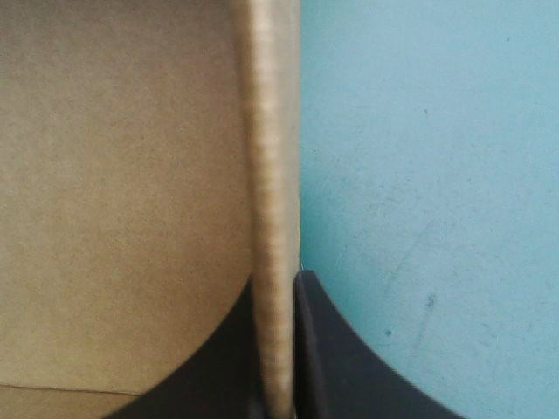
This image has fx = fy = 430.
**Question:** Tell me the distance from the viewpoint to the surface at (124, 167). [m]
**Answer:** About 0.171 metres.

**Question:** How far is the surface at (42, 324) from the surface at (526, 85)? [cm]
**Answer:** About 35.8 centimetres.

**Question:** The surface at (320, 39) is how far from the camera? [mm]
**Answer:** About 363 millimetres.

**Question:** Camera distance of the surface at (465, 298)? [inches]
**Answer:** About 12.4 inches.

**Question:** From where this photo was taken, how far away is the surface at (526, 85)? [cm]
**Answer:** About 33.7 centimetres.

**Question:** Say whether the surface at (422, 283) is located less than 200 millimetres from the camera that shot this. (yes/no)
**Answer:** No.

